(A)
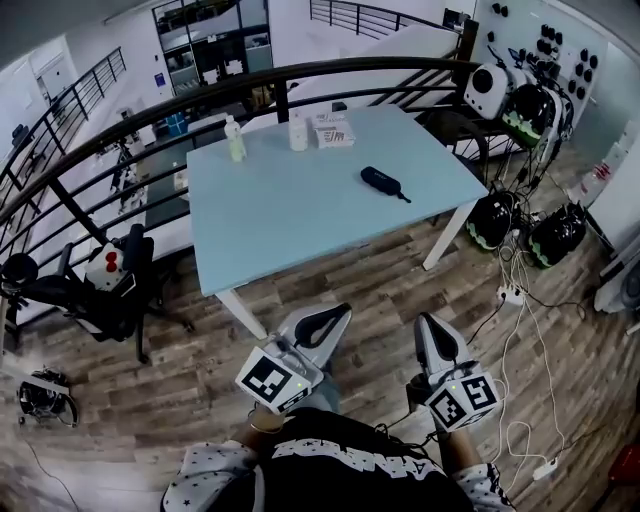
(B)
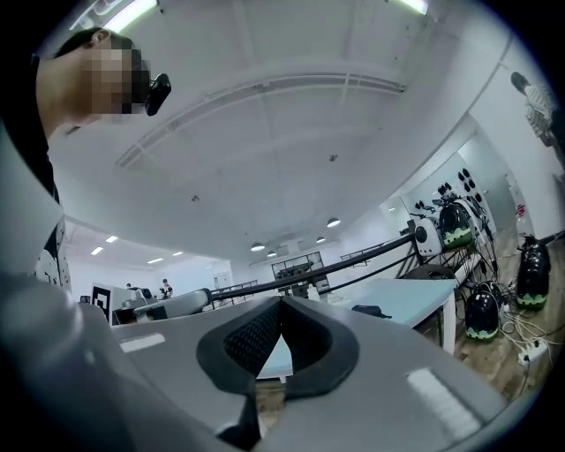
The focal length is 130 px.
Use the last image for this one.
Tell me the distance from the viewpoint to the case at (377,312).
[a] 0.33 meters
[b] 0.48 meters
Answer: [b]
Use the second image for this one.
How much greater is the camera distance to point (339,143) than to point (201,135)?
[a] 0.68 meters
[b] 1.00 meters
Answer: [b]
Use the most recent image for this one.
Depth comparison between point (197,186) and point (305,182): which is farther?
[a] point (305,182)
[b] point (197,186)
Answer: [a]
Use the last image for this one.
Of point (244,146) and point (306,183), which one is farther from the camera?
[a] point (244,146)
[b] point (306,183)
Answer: [b]
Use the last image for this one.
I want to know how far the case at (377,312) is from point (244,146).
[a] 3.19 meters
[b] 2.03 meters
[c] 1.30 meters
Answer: [a]
